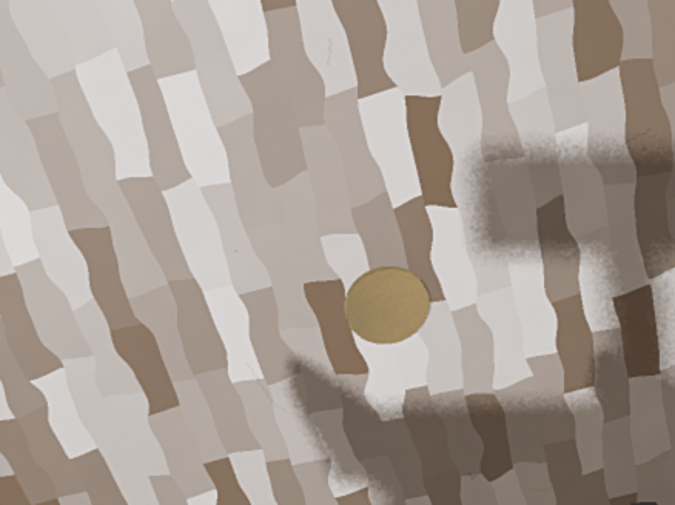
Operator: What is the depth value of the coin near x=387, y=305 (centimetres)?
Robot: About 19.8 cm.
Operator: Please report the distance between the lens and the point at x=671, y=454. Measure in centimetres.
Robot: About 23.2 cm.
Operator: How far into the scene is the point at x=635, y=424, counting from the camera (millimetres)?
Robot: About 226 mm.
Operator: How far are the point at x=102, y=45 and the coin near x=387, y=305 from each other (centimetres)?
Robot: About 10.5 cm.
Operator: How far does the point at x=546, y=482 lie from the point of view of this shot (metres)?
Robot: About 0.232 m.
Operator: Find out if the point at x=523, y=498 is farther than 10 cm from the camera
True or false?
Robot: True.
